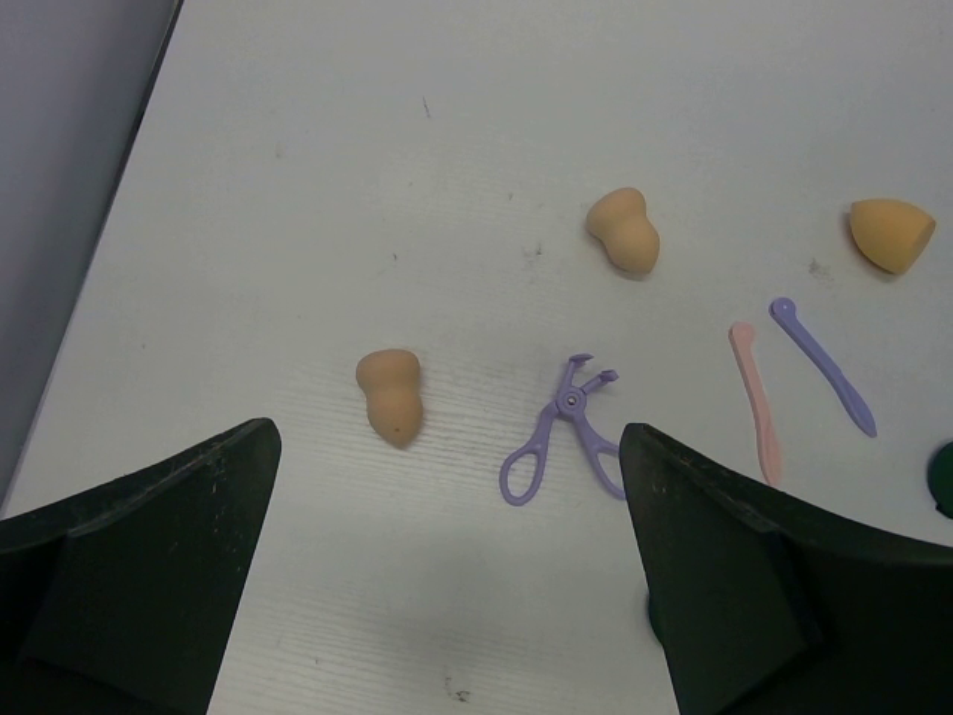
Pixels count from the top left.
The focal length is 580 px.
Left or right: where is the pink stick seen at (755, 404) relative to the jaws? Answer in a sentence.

To bring the tool in line with the pink stick seen at (755, 404), nudge it right.

